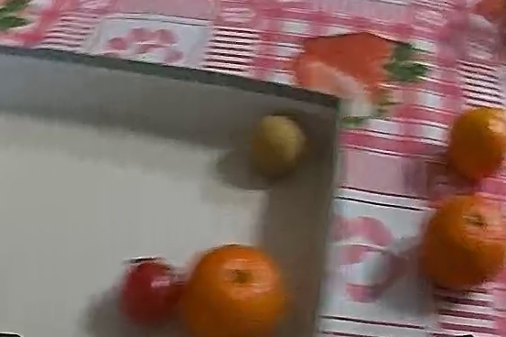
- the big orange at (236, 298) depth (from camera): 18.6 cm
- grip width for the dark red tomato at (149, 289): 2.1 cm
